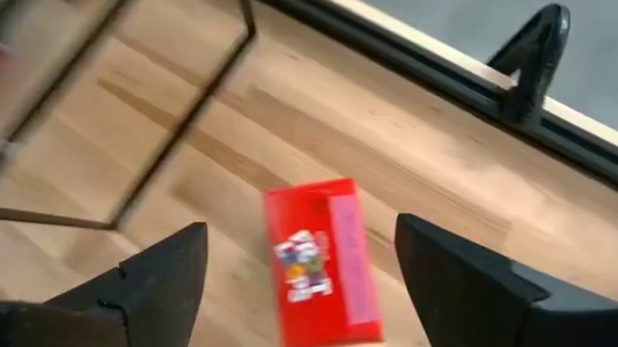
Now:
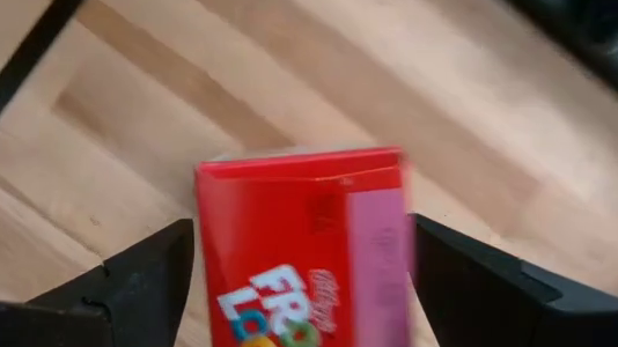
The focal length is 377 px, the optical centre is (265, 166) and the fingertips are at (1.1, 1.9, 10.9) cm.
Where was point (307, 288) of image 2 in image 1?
[315, 239]
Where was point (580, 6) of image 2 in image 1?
[501, 103]
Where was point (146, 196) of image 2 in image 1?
[227, 248]
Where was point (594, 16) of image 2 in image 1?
[511, 108]
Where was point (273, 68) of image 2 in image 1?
[307, 160]
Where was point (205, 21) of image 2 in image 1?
[262, 135]
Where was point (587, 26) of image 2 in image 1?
[508, 114]
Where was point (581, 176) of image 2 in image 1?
[542, 217]
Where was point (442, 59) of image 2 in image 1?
[419, 144]
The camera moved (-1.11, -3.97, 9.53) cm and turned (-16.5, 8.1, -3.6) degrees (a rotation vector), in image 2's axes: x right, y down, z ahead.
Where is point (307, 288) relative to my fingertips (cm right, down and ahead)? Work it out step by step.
In image 1: (315, 239)
Lens distortion: small
Without the rotation = (315, 239) rotated by (16.5, -8.1, 3.6) degrees = (260, 130)
Shift in y = 130 - 288 = -158 px
Pixels from centre = 130 - 166 = -36 px
Depth = (focal length * move down - pixels from centre * move ahead) / shift = (377 * (-3.97) - (-36) * 9.53) / (-158) = (-1496.69 - (-343.08)) / (-158) = -1153.61 / (-158) = 7.3 cm
Right of the camera = (x - centre x) * depth / focal length = (307 - 265) * 7.3 / 377 = 0.8 cm
Down from the camera = (y - centre y) * depth / focal length = (288 - 166) * 7.3 / 377 = 2.4 cm
From the fingertips = (right, down, depth) - fingertips = (0.8, 2.4, 7.3) - (1.1, 1.9, 10.9) = (-0.3, 0.5, -3.6) cm
Between the fingers? maybe
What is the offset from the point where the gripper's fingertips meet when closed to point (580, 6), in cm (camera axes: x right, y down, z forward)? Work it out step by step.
In image 1: (501, 103)
Lens distortion: small
Without the rotation = (501, 103) rotated by (16.5, -8.1, 3.6) degrees = (455, 6)
Shift in x = 455 - 580 = -125 px
Pixels from centre = 455 - 265 = 190 px
Depth = (focal length * move right - pixels from centre * move ahead) / shift = (377 * (-1.11) - 190 * 9.53) / (-125) = (-418.47 - 1810.7) / (-125) = -2229.17 / (-125) = 17.8 cm
Right of the camera: about 15.1 cm
Down from the camera: about -7.7 cm
From the fingertips = (right, down, depth) - fingertips = (15.1, -7.7, 17.8) - (1.1, 1.9, 10.9) = (14.0, -9.6, 6.9) cm
Between the fingers? no
